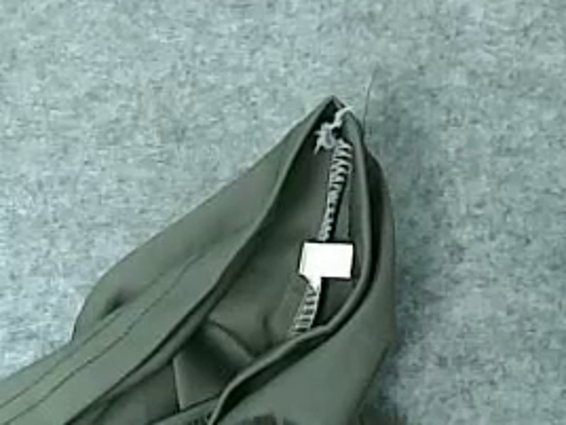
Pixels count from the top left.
Give me the depth of point [419, 83]. (in millimetres)
346
Is the distance from the camera to point [476, 275] smaller than the distance from the camera to point [85, 34]? Yes or no?
Yes
Taking 100 mm as the threshold, is point [303, 375] beyond it from the camera? Yes or no?
Yes
